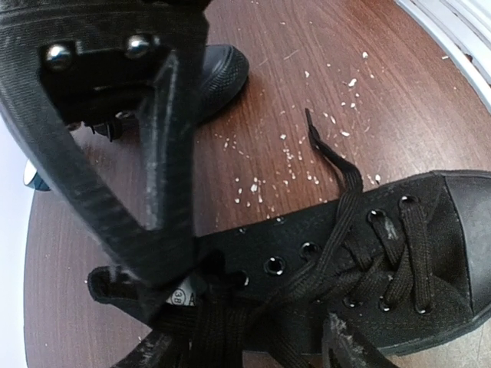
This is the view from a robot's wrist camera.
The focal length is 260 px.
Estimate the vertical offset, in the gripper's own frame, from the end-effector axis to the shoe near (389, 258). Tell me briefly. Shift 2.3 centimeters up.
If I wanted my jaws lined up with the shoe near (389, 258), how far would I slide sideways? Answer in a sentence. Centering the tool tip on the shoe near (389, 258) calls for a sideways translation of 5.5 centimeters to the right.
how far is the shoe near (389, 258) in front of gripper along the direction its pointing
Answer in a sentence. For the fingertips to be even with the shoe near (389, 258), the arm must advance 1.2 centimeters.
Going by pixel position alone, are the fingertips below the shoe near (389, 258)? Yes.
